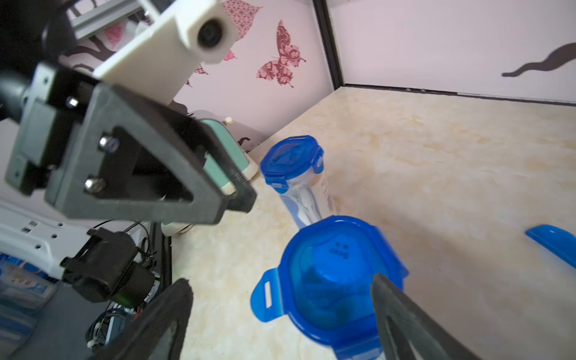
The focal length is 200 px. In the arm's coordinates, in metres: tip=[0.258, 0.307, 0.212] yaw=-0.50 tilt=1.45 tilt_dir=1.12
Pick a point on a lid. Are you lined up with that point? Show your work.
Lid: pixel (337, 253)
Spot straight below the gripper: (314, 335)
Gap right in the picture: about 0.025 m
Gap up in the picture: about 0.046 m
Picture right, in the arm's axes = (cos(yaw), sin(yaw)) = (cos(-0.50), sin(-0.50)) = (0.878, -0.479)
Picture up, in the arm's axes = (-sin(yaw), cos(yaw)) = (0.479, 0.878)
Move = gap right * picture right + gap up * picture up = 0.025 * (0.878, -0.479) + 0.046 * (0.479, 0.878) = (0.044, 0.028) m
Goal = tip + move = (0.258, 0.307) + (0.044, 0.028) = (0.302, 0.335) m
Length of the move = sqrt(0.044^2 + 0.028^2) = 0.052 m
Lined up (within 0.02 m)? 0.052 >= 0.02, so no
